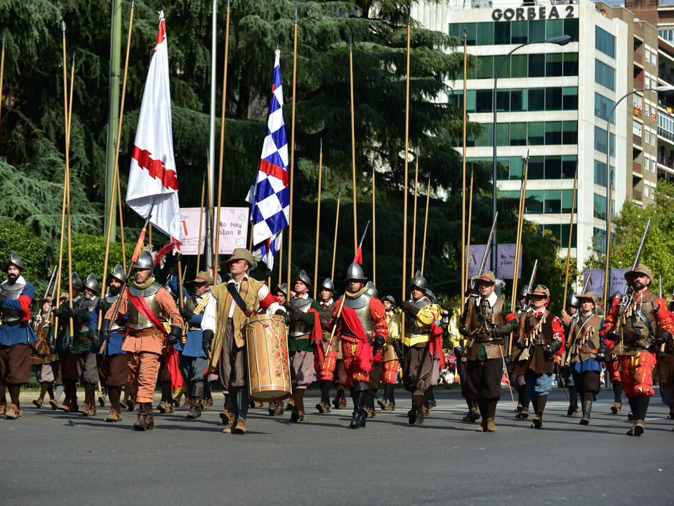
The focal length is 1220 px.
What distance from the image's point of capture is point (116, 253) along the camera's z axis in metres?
23.0

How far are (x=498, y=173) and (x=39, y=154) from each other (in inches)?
649

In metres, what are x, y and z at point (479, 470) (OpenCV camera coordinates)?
(1.09, 1.67, 9.37)

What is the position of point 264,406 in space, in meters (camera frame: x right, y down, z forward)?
(-1.14, 2.41, 19.21)

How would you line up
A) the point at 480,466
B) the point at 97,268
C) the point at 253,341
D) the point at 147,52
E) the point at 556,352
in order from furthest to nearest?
the point at 147,52
the point at 97,268
the point at 556,352
the point at 253,341
the point at 480,466

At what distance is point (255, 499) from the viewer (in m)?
7.55

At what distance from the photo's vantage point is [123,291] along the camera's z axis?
13.5 m

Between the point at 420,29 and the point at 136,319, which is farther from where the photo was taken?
the point at 420,29

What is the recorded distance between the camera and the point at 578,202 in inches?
3150

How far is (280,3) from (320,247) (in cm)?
659

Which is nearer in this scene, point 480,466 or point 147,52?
point 480,466

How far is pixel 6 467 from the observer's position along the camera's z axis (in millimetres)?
9073

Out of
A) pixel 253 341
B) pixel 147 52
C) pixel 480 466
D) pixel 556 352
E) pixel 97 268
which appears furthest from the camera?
pixel 147 52

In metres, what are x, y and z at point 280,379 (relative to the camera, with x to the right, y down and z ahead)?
(-0.58, 1.31, 12.65)

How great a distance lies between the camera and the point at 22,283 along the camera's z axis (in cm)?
1480

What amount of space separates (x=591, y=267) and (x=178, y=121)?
40192 millimetres

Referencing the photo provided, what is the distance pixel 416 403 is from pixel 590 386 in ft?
9.74

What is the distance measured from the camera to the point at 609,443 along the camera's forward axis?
1244cm

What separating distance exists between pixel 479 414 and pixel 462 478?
7320mm

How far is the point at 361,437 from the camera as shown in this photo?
12689 millimetres

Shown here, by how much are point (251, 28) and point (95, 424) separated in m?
19.2

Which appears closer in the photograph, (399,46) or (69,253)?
(69,253)

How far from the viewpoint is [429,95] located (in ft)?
110
